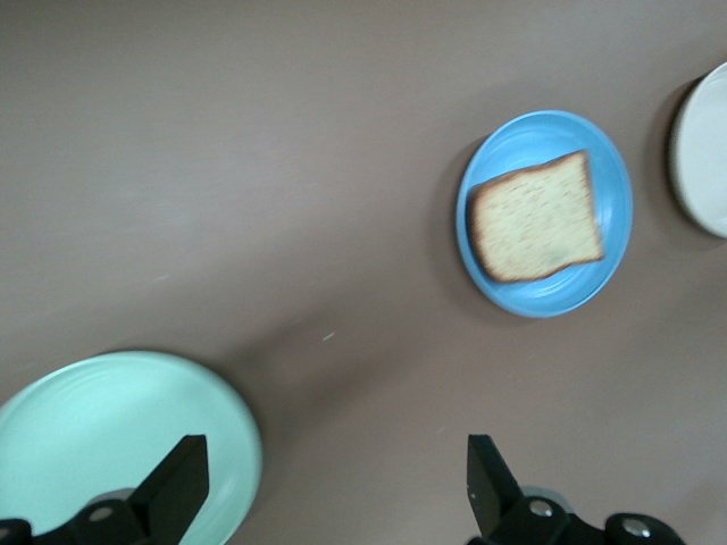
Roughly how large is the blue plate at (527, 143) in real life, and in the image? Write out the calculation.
Actual size ≈ 20.1 cm
Edges: (544, 110), (544, 316)
Apparent size = 316 − 110 = 206 px
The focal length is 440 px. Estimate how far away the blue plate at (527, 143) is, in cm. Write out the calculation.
Depth = focal length × actual size / apparent size = 440 × 20.1 / 206 = 42.9 cm
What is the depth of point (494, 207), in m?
0.414
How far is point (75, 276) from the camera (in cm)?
34.1
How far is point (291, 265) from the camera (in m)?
0.387
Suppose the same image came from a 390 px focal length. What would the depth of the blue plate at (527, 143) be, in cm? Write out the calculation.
Depth = focal length × actual size / apparent size = 390 × 20.1 / 206 = 38.1 cm
